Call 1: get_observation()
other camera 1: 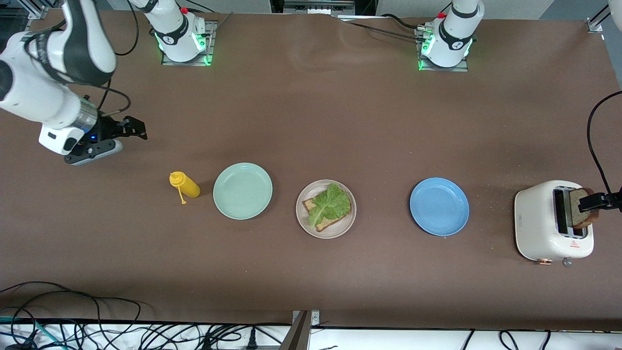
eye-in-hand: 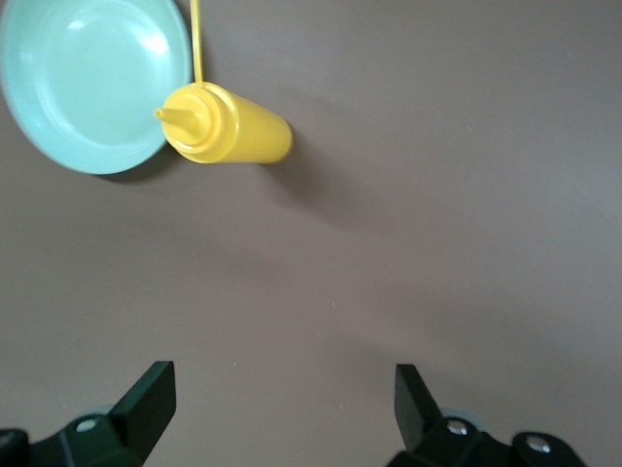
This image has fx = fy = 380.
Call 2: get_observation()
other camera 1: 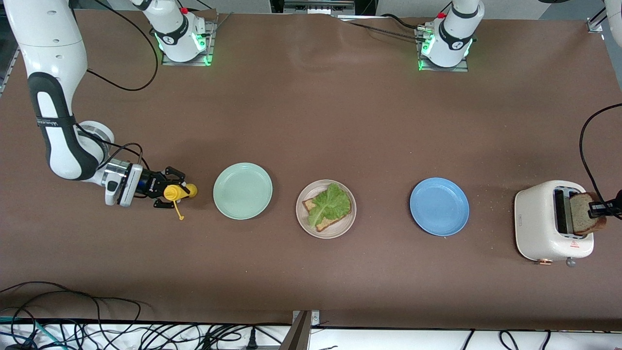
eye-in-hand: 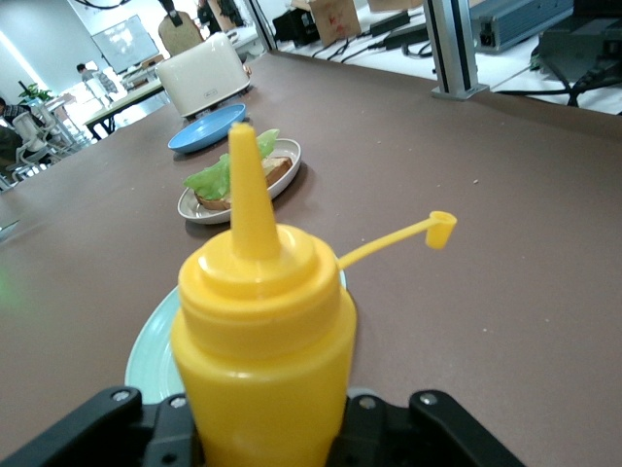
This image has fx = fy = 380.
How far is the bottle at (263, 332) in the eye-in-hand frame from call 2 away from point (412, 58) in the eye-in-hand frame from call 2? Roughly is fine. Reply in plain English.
I get 32 in.

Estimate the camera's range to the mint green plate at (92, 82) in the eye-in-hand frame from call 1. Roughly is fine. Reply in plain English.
Around 15 in.

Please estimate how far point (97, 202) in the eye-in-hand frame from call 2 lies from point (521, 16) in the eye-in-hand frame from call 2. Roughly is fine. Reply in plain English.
Best guess: 35 in.

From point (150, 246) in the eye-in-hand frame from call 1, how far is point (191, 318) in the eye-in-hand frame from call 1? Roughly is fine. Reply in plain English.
They're about 3 in apart.

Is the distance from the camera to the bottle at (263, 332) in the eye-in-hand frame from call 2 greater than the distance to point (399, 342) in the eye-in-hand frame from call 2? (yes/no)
no

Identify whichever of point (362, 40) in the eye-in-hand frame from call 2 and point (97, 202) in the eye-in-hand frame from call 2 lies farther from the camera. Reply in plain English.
Point (362, 40) in the eye-in-hand frame from call 2 is more distant.

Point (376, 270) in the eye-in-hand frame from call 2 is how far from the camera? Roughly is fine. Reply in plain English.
That's 13 in.

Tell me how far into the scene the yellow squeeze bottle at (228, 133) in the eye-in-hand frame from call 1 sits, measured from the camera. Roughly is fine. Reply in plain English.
I'd estimate 9 in.

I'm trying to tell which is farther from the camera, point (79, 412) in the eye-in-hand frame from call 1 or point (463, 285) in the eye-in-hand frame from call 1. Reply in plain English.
Point (79, 412) in the eye-in-hand frame from call 1 is the more distant one.

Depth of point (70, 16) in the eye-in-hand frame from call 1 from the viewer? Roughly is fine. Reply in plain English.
Close to 14 in.

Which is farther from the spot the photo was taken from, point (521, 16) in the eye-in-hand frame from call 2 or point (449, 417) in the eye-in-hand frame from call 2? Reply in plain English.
Point (521, 16) in the eye-in-hand frame from call 2 is the more distant one.

